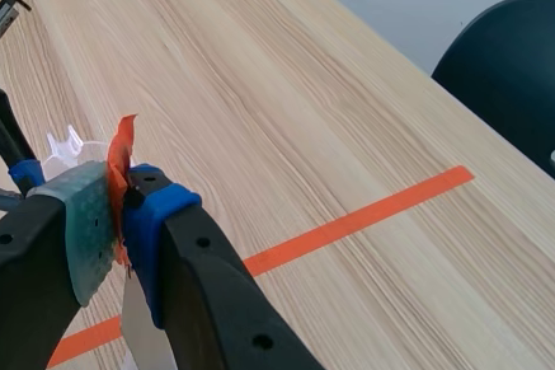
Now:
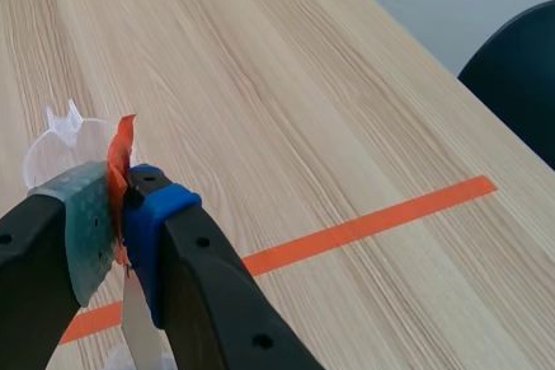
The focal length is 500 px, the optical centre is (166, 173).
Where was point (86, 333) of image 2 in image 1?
[102, 343]
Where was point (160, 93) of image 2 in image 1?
[153, 112]
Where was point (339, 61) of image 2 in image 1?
[319, 69]
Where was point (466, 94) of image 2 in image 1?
[440, 91]
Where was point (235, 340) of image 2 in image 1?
on the gripper
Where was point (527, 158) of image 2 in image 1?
[500, 146]
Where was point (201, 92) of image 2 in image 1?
[191, 108]
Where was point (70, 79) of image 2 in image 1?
[66, 105]
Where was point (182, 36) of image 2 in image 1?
[169, 57]
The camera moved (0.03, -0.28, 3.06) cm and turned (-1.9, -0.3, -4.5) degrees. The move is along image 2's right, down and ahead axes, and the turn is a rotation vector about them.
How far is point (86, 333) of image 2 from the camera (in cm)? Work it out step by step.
In image 1: (102, 343)
Lens distortion: small
With the camera's turn undone = (102, 343) rotated by (1.9, 0.3, 4.5) degrees = (93, 319)
Disparity in y = 319 - 333 = -14 px
Pixels from centre = 319 - 173 = 146 px
Depth = (focal length * move down - pixels from centre * move ahead) / disparity = (500 * (-0.28) - 146 * 3.06) / (-14) = (-140 - 446.76) / (-14) = -586.76 / (-14) = 41.9 cm
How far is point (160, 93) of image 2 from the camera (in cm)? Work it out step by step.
In image 1: (153, 112)
Lens distortion: small
With the camera's turn undone = (153, 112) rotated by (1.9, 0.3, 4.5) degrees = (161, 94)
Disparity in x = 161 - 160 = 1 px, too small to triangulate
Depth ~ 57.2 cm
